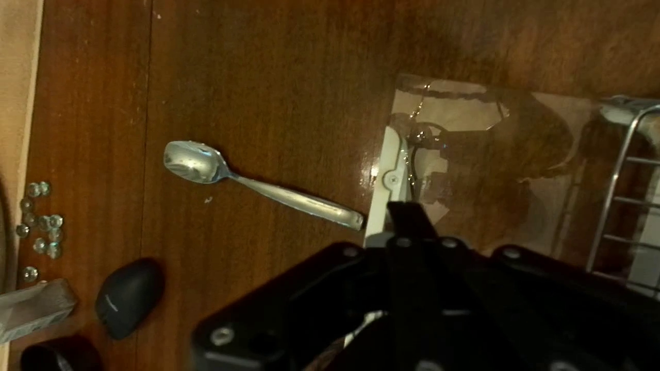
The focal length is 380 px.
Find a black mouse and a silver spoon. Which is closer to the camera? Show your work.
Black mouse: pixel (129, 295), depth ≈ 40.0 cm
Silver spoon: pixel (193, 160), depth ≈ 35.7 cm
Depths: 35.7 < 40.0
Closer: silver spoon
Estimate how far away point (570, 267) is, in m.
0.11
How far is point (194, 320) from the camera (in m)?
0.41
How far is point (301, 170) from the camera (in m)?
0.34
